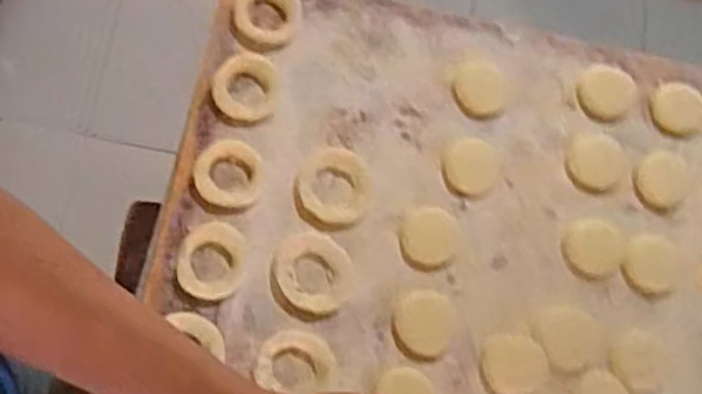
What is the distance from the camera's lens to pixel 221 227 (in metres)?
0.663

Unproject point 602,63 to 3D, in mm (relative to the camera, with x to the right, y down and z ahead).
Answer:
(235, -128, 782)

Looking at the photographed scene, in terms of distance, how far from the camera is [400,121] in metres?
0.720

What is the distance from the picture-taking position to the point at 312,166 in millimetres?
693

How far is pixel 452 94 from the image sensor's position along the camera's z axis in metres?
0.735

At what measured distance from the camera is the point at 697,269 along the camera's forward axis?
0.733 m

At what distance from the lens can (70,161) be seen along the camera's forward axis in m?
1.581

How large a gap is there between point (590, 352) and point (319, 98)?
318 millimetres

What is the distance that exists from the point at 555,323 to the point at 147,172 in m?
1.088

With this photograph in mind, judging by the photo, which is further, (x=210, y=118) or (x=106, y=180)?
(x=106, y=180)

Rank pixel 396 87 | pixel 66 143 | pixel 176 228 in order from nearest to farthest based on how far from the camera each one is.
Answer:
pixel 176 228 → pixel 396 87 → pixel 66 143

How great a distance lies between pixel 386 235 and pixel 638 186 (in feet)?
0.773

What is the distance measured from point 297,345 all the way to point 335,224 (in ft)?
0.361

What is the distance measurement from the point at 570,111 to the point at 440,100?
0.124 m

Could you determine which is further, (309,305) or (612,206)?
(612,206)

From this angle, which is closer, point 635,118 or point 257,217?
point 257,217

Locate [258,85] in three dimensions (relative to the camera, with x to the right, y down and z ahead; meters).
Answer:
(-0.086, -0.103, 0.707)

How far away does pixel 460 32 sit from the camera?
0.758 meters

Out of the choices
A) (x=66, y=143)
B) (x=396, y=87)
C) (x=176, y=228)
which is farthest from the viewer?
(x=66, y=143)

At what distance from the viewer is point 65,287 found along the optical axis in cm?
42.9

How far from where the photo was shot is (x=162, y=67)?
5.359 ft

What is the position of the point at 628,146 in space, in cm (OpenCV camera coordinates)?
(25.0, -4.8, 76.1)

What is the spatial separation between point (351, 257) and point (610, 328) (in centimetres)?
22.8
